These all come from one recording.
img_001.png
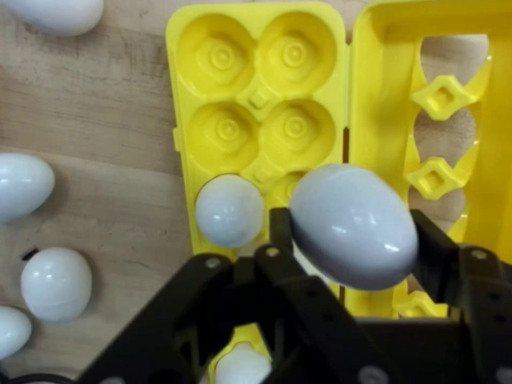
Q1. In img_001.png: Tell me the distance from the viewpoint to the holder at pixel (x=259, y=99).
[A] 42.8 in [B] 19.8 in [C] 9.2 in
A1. [C] 9.2 in

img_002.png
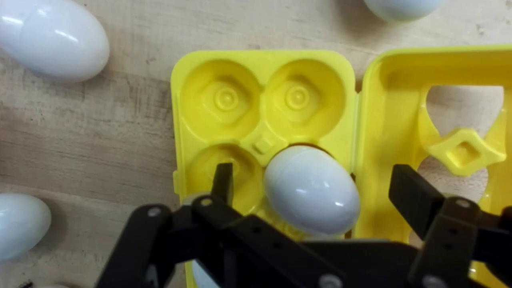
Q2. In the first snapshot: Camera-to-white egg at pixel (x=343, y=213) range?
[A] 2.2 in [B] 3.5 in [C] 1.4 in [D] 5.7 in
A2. [D] 5.7 in

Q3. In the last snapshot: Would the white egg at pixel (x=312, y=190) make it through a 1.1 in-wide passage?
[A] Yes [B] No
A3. [B] No

